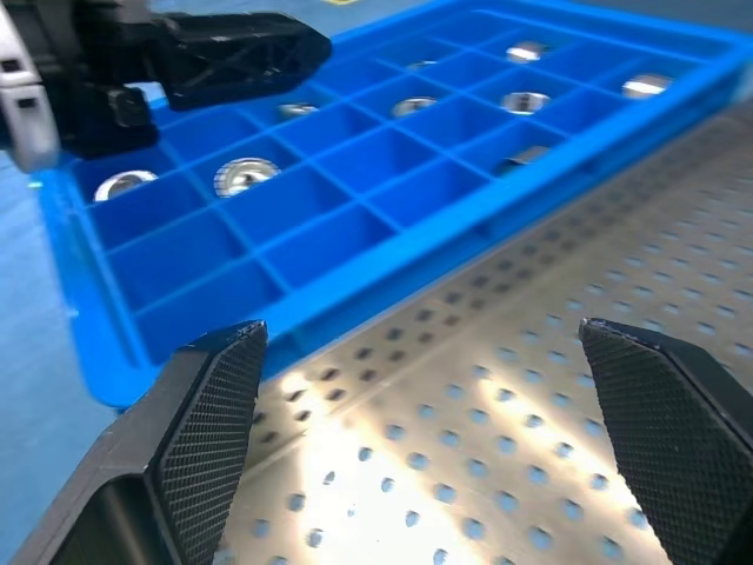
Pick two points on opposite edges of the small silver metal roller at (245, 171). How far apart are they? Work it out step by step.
Physical size ~ 3.6 cm
Endpoints: (215, 186), (268, 161)
Apparent size = sqrt((268 - 215)**2 + (186 - 161)**2) = 59 px
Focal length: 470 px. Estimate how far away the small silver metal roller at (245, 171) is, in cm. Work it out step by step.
Depth = focal length * physical size / apparent size = 470 * 3.6 / 59 = 28.7 cm
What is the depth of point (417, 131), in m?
0.32
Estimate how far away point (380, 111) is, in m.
0.35
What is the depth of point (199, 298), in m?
0.20
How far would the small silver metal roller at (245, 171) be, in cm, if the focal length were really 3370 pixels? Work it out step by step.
Depth = focal length * physical size / apparent size = 3370 * 3.6 / 59 = 205.6 cm
